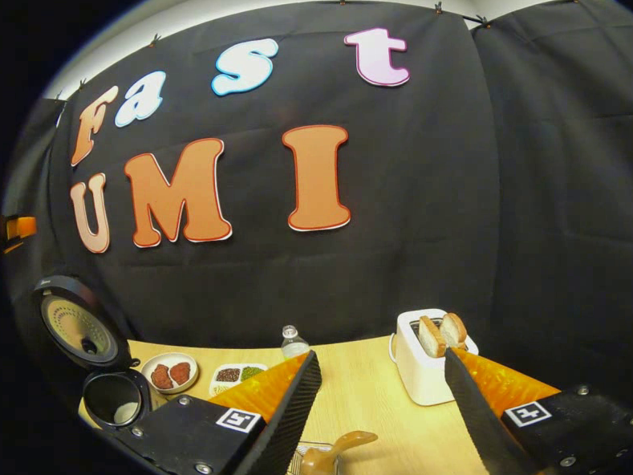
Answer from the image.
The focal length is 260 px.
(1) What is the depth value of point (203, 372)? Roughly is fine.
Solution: 0.60 meters
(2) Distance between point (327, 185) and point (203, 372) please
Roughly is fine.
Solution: 0.70 meters
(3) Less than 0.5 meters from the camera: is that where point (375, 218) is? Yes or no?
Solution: No
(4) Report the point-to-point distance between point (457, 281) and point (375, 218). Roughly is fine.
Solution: 0.35 meters
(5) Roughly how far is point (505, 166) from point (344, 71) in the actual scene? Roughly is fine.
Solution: 0.56 meters
